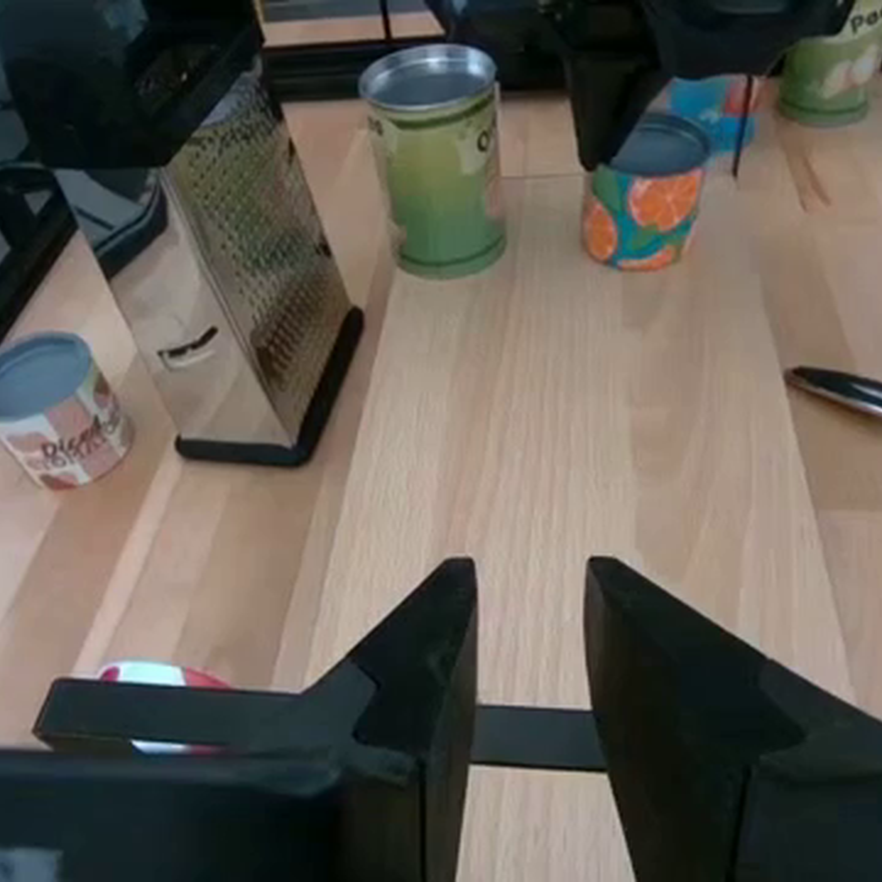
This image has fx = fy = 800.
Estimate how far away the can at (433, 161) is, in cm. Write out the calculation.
Actual size ≈ 6.1 cm
Endpoints: (379, 168), (498, 154)
Size in the image = √((498 - 379)² + (168 - 154)²) = 120 px
Distance from the camera = focal length · actual size / size in the image = 800 · 6.1 / 120 = 40.7 cm
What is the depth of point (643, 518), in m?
0.33
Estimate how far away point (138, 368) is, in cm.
48.7
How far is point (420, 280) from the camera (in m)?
0.44
